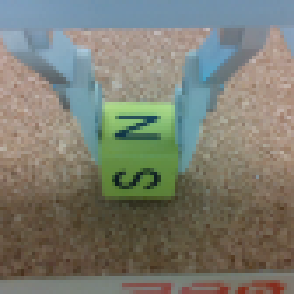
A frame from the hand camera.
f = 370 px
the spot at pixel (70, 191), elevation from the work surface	0 millimetres
